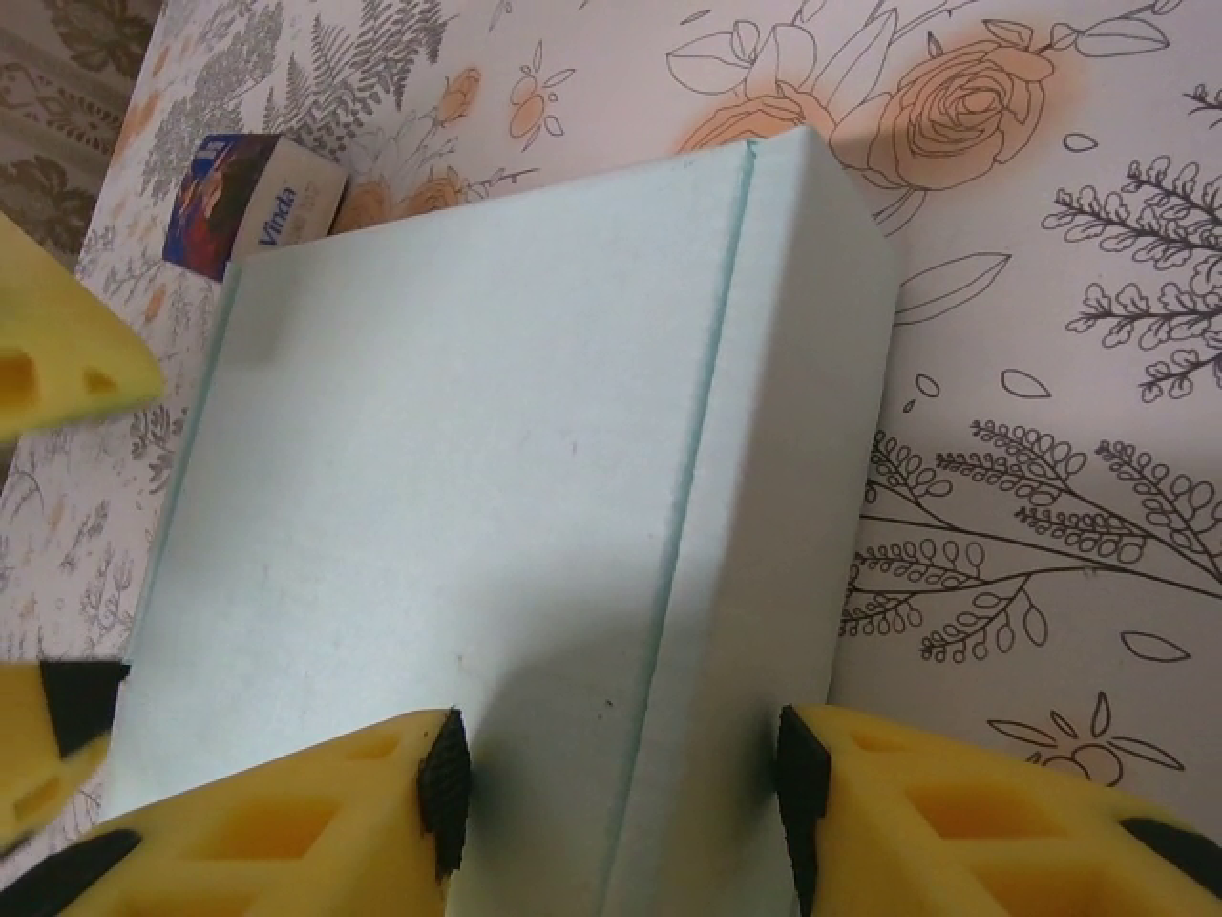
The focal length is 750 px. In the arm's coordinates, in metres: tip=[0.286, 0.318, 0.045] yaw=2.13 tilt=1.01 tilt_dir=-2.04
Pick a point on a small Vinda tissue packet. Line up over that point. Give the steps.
Small Vinda tissue packet: at (256, 191)
Spot straight below the gripper: (626, 742)
Error right in the picture ≈ -0.141 m
Error up in the picture ≈ 0.165 m
Picture right, in the arm's axes = (cos(yaw), sin(yaw)) = (cos(2.13), sin(2.13)) = (-0.531, 0.848)
Picture up, in the arm's axes = (-sin(yaw), cos(yaw)) = (-0.848, -0.531)
Move = error right * picture right + error up * picture up = -0.141 * (-0.531, 0.848) + 0.165 * (-0.848, -0.531) = (-0.065, -0.207) m
New position = tip + move = (0.286, 0.318) + (-0.065, -0.207) = (0.221, 0.111) m
Length of the move = sqrt((-0.065)^2 + (-0.207)^2) = 0.217 m
Lined up to begin with (within 0.02 m)? 0.217 >= 0.02, so no
